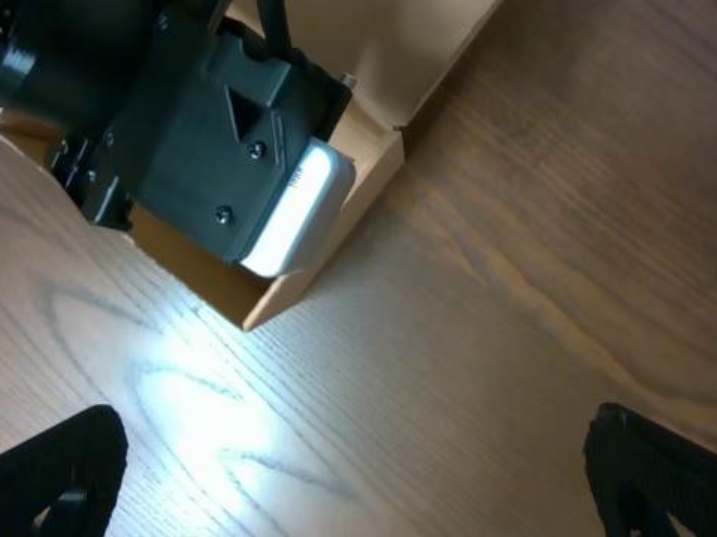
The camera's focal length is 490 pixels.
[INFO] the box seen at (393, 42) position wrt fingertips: 2.1 cm right, 7.3 cm up, 18.7 cm forward
